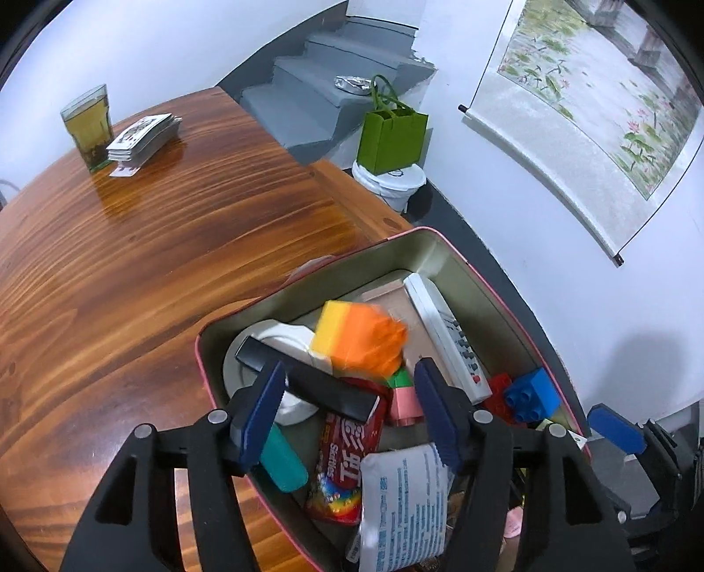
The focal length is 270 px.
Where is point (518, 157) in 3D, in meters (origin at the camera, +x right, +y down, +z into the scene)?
(0.613, -0.487, 0.727)

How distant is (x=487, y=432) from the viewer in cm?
6.4

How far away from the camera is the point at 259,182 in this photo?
270 mm

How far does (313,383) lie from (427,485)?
8.2 cm

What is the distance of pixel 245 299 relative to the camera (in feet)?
0.66

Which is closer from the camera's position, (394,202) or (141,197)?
(141,197)

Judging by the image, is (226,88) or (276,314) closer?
(276,314)

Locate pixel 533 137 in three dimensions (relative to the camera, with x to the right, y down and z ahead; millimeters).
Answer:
(611, -514, 613)

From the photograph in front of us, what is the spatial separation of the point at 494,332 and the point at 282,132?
117.7 centimetres

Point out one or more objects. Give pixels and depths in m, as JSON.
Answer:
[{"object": "pink-rimmed tin", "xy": [434, 240], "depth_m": 0.189}, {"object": "wooden table", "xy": [132, 264], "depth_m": 0.195}, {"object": "orange-and-yellow block", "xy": [359, 339], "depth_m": 0.138}]

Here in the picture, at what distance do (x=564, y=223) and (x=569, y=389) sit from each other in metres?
0.68

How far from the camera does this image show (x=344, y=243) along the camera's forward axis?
0.24 meters

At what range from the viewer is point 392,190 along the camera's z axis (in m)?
1.01

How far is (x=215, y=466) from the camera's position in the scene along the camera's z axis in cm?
5.4

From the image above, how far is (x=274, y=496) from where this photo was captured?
9.9 centimetres

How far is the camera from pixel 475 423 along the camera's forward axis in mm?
69

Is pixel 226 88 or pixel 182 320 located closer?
pixel 182 320

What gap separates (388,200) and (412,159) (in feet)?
0.80
